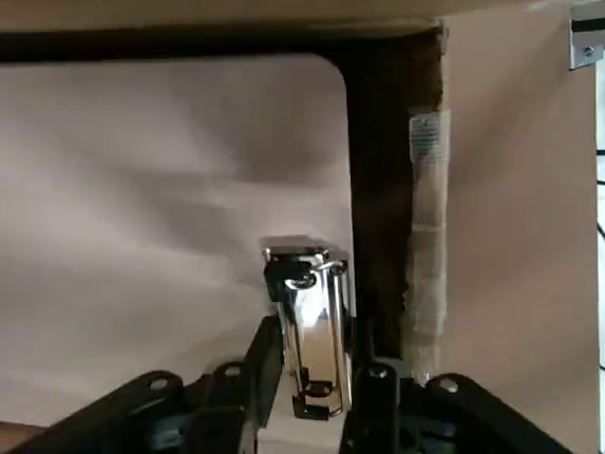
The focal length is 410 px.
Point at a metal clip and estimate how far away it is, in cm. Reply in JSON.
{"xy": [308, 282], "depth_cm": 13.6}
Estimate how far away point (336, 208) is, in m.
0.144
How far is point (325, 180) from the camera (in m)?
0.142
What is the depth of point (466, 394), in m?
0.098
